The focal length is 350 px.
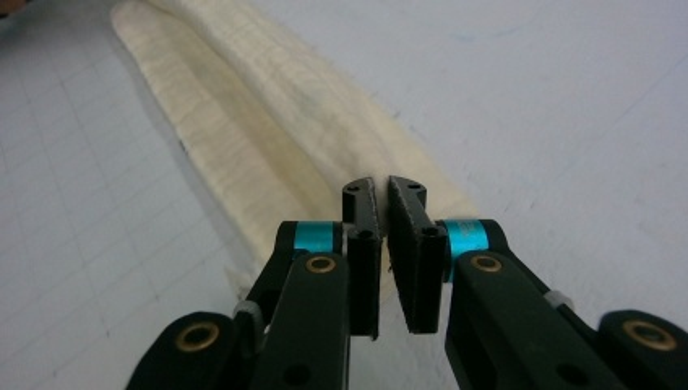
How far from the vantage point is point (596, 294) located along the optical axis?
0.407 feet

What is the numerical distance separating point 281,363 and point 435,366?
93mm

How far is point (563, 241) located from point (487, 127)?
62mm

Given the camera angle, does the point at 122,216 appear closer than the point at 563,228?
No

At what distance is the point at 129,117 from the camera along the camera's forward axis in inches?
8.52

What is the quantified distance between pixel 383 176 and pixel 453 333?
5.5 centimetres

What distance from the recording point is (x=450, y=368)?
120 millimetres

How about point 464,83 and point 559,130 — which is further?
point 464,83

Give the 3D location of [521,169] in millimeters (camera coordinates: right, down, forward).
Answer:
(78, -11, 154)

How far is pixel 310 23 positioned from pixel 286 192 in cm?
13.1

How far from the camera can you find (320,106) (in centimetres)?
14.1

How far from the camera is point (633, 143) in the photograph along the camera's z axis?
0.150 metres

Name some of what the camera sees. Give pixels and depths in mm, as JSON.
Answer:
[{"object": "cloth", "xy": [266, 138], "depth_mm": 183}]

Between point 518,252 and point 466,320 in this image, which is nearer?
point 466,320

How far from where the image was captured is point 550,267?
0.131 m

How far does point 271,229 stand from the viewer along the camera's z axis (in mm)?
157

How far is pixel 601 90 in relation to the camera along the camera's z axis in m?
0.167

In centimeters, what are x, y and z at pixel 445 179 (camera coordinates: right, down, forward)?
(4.5, -0.7, 15.7)
